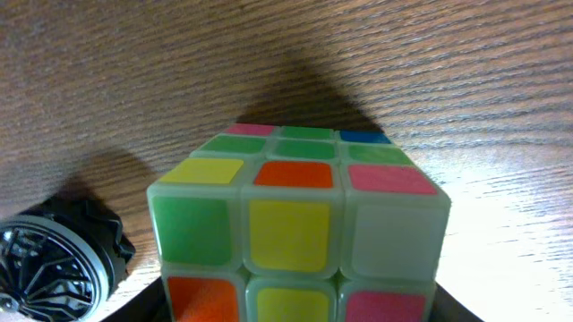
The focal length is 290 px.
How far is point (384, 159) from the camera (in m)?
0.074
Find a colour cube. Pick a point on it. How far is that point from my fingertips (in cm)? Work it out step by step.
Where the fingertips would meet: pixel (283, 266), depth ≈ 9.5 cm
Colour cube: pixel (299, 211), depth ≈ 5.5 cm
Ahead = object depth - fingertip depth = 5.5 - 9.5 = -4.0 cm
Right of the fingertips ≈ 0.3 cm
Down from the fingertips ≈ -2.5 cm
Distance = √(ahead² + right² + down²) = √((-4.0)² + 0.3² + (-2.5)²) = 4.7 cm
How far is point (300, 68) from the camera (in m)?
0.100
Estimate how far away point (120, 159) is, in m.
0.119
